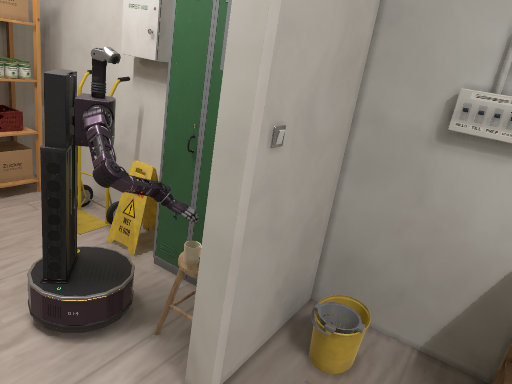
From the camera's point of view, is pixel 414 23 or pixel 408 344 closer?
pixel 414 23

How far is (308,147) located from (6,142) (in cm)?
295.1

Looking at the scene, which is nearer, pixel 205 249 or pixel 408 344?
pixel 205 249

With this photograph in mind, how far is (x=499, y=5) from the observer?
1781 millimetres

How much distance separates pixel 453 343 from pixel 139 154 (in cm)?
256.1

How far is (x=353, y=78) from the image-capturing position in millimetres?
2060

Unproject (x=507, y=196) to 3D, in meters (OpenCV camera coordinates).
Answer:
(1.206, 0.022, 1.907)

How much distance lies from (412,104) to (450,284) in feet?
3.21

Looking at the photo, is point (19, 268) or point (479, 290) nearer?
point (479, 290)

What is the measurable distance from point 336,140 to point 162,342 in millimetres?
1388

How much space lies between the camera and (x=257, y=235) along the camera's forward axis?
1675mm

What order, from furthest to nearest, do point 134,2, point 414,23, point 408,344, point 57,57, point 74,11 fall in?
point 57,57 → point 74,11 → point 134,2 → point 408,344 → point 414,23

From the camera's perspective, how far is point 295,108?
161.3cm

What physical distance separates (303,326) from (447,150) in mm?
1257

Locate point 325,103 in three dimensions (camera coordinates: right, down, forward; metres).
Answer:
(0.324, -0.413, 1.854)

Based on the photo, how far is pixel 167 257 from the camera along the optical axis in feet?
8.63

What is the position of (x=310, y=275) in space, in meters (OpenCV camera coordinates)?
(0.338, 0.519, 2.470)

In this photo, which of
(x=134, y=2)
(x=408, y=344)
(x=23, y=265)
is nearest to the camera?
(x=408, y=344)

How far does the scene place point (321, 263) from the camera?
8.293 feet

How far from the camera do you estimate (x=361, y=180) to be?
2.28m

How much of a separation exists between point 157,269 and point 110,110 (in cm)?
125.6

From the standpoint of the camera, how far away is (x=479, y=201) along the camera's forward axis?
6.483 feet

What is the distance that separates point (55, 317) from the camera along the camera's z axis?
1.91m
